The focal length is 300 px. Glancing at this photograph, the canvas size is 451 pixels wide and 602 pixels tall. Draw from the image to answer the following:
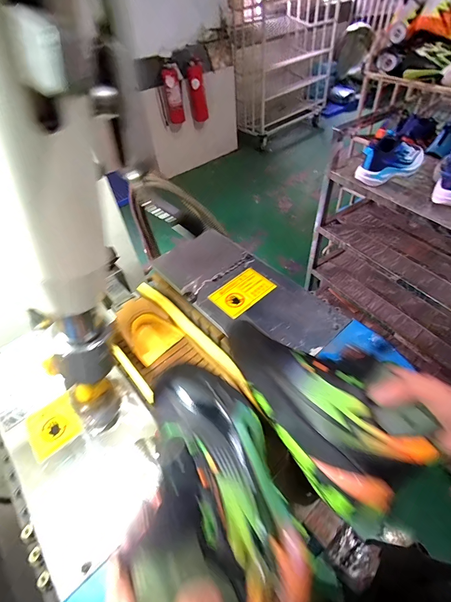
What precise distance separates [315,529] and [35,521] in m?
0.366

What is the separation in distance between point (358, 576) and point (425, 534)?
3.461 ft

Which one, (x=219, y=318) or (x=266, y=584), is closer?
(x=266, y=584)

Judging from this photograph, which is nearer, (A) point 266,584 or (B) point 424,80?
(A) point 266,584

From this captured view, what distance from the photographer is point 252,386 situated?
0.350 meters

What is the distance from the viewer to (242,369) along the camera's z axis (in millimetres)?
362

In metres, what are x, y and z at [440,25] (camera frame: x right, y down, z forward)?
(0.615, -0.788, 0.852)

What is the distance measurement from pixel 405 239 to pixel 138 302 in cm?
88.1

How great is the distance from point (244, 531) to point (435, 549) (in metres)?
1.272

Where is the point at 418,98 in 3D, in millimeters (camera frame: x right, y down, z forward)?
(785, -825, 1216)

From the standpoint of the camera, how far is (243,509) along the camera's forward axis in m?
0.270

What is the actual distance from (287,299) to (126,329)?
34.1 centimetres

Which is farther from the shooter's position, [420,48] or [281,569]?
[420,48]

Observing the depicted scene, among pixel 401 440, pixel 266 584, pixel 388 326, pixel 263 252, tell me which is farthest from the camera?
pixel 263 252

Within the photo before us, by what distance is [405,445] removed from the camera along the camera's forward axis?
291 millimetres

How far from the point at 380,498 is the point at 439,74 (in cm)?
114.6

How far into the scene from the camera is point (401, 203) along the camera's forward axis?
2.652ft

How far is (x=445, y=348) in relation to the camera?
0.958 meters

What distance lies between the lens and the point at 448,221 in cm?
73.4

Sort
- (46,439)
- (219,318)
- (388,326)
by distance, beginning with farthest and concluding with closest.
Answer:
1. (388,326)
2. (219,318)
3. (46,439)

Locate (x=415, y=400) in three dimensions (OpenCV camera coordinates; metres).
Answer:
(0.194, 0.102, 0.311)

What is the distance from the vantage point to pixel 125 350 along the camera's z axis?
0.654 metres

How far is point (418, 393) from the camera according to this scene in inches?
12.27
